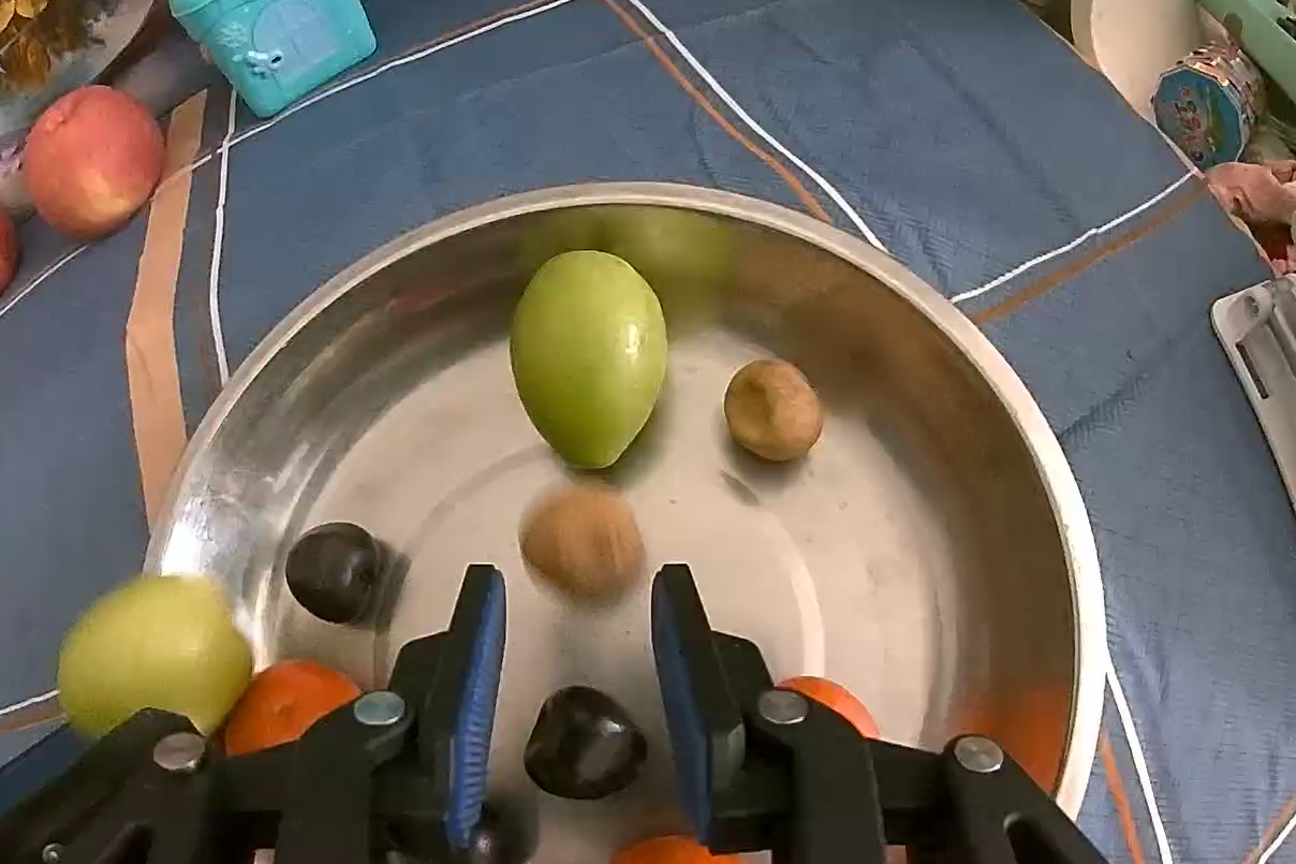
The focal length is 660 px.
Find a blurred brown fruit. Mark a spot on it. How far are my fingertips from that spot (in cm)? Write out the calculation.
Where the fingertips would meet: at (577, 596), depth ~ 12.9 cm
Blurred brown fruit: at (582, 542), depth ~ 15.2 cm
Forward = object depth - fingertip depth = 15.2 - 12.9 = 2.3 cm
Right of the fingertips ~ 0.1 cm
Down from the fingertips ~ -0.7 cm
Distance = sqrt(forward**2 + right**2 + down**2) = sqrt(2.3**2 + 0.1**2 + (-0.7)**2) = 2.4 cm
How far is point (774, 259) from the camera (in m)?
0.158
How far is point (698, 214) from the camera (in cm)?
16.1
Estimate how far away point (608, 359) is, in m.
0.149
